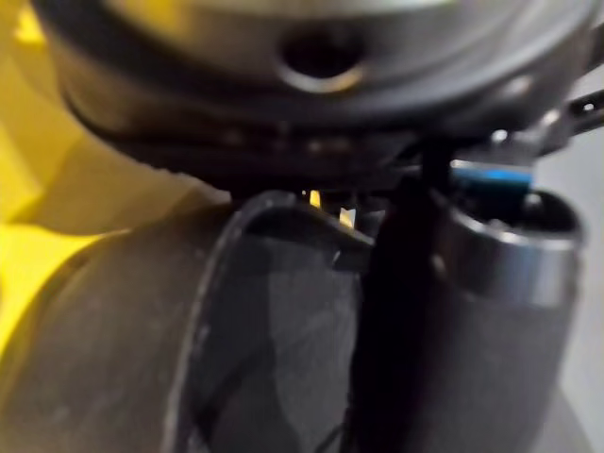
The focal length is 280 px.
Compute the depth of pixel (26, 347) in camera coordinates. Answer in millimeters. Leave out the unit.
64
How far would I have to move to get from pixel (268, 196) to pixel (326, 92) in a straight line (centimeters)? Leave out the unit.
2.6
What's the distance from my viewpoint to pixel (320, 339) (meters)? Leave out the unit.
0.169
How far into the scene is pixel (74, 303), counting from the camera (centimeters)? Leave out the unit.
6.0
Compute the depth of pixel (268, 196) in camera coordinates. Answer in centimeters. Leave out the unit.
6.4
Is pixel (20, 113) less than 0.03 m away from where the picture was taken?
no
